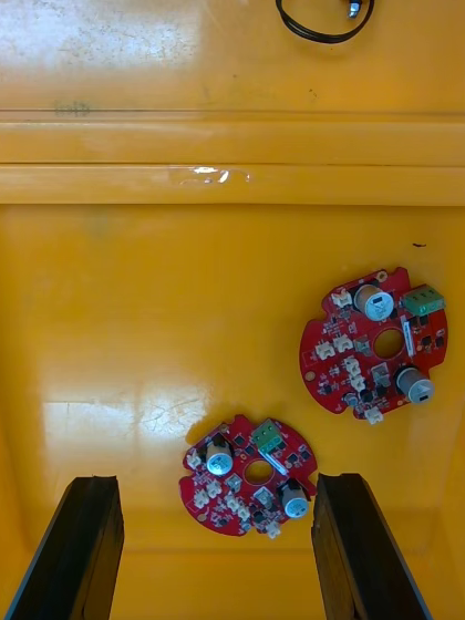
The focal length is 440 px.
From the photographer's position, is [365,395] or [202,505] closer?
[365,395]

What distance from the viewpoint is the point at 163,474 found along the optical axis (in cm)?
30.6

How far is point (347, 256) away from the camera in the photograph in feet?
0.798

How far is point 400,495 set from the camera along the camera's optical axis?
0.318 m

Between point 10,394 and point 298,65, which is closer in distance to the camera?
point 298,65

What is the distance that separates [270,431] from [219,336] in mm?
72

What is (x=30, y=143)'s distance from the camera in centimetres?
15.6

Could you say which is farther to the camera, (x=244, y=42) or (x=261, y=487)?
(x=261, y=487)

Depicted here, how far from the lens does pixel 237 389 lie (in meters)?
0.277

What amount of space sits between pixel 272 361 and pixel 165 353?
0.066 metres

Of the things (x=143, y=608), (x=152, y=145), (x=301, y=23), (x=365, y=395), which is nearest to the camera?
(x=152, y=145)

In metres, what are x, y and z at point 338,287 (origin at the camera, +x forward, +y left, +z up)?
(0.242, -0.058, 0.013)

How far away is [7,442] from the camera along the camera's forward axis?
0.963 feet

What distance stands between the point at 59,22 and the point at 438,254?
0.229 meters

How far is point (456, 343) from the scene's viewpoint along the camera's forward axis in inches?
10.58

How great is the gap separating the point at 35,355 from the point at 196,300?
0.350 ft

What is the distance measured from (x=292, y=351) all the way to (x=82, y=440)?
0.152m

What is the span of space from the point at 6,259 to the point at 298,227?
6.49 inches

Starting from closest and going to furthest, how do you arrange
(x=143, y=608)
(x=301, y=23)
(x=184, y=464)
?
(x=301, y=23) → (x=184, y=464) → (x=143, y=608)

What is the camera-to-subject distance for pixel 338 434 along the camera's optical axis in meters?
0.294

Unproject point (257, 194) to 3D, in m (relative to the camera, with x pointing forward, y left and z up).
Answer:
(0.165, -0.010, 0.044)

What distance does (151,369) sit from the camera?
27.1 centimetres

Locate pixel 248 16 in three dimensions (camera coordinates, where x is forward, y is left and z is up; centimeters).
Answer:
(19.4, -0.8, 13.7)
